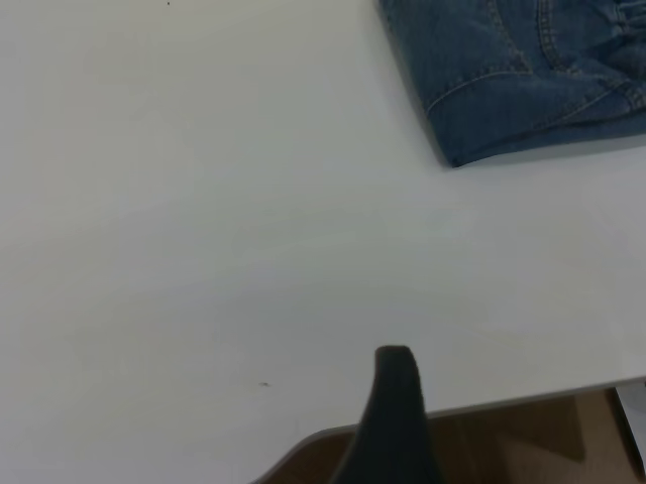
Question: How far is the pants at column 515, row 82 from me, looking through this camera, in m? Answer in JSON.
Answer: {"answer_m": 0.494}

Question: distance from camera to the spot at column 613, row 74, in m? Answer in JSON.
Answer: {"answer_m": 0.502}

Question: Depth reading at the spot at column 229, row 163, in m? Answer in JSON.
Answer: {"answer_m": 0.487}

